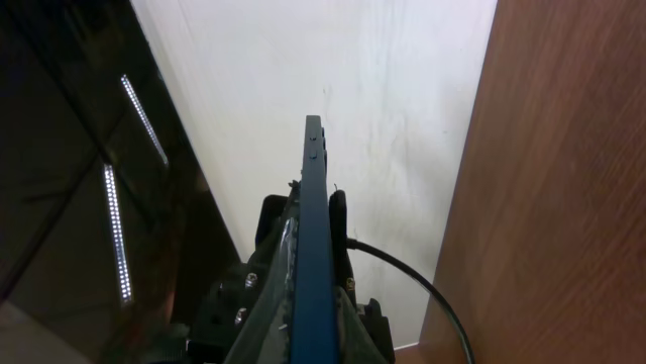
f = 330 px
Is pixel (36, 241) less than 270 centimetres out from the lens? Yes
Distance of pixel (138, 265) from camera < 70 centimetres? No
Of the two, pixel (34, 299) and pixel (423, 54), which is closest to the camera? Pixel (423, 54)
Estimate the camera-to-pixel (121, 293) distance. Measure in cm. About 151 centimetres
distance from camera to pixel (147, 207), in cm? About 159 centimetres
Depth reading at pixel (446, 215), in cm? About 60 centimetres
